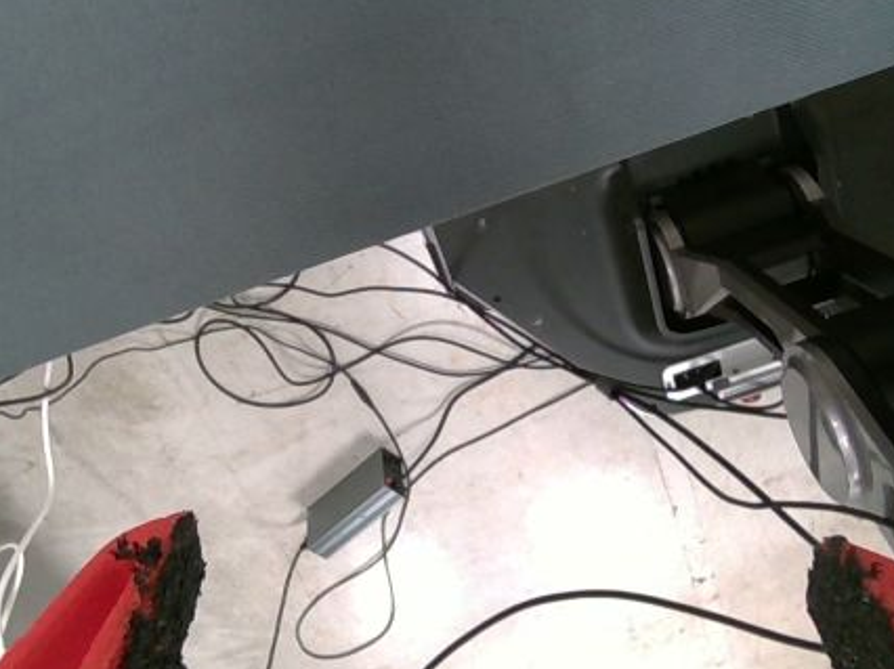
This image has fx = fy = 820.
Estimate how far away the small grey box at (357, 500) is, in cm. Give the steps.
True size: about 24.2 cm
Opposite edges: (306, 545), (400, 464)
Size in pixels = sqrt((400 - 306)^2 + (545 - 464)^2) = 124 px
Depth = focal length * true size / size in pixels = 820 * 24.2 / 124 = 160.0 cm
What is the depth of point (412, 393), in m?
1.506
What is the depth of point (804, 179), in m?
0.877
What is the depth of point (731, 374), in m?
1.071
